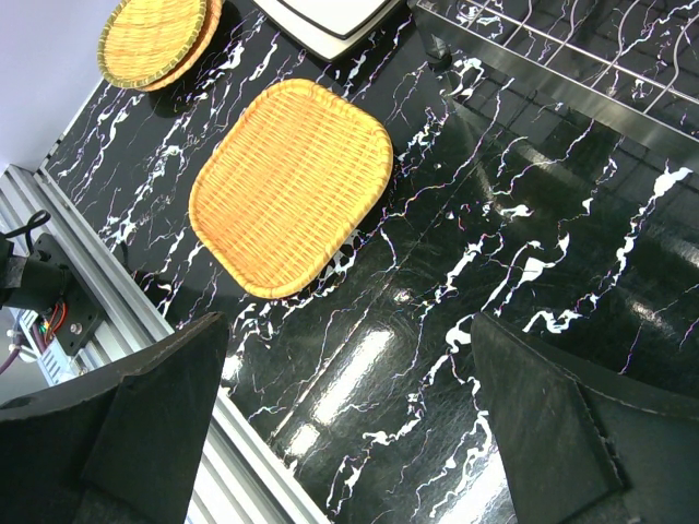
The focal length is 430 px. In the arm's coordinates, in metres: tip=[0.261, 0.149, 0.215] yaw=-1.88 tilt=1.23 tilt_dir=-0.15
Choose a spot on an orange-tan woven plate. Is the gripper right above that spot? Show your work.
Orange-tan woven plate: at (299, 169)
Where the gripper would land: (461, 369)
Gap right in the picture ~ -0.140 m
Gap up in the picture ~ 0.201 m
Picture right, in the arm's axes = (cos(yaw), sin(yaw)) = (cos(-1.88), sin(-1.88)) = (-0.304, -0.953)
Picture up, in the arm's axes = (-sin(yaw), cos(yaw)) = (0.953, -0.304)
Move = gap right * picture right + gap up * picture up = -0.140 * (-0.304, -0.953) + 0.201 * (0.953, -0.304) = (0.234, 0.072) m
Target = tip + move = (0.261, 0.149) + (0.234, 0.072) = (0.495, 0.221) m
Distance to move = sqrt(0.234**2 + 0.072**2) = 0.245 m
Lined up (within 0.02 m)? 0.245 >= 0.02, so no
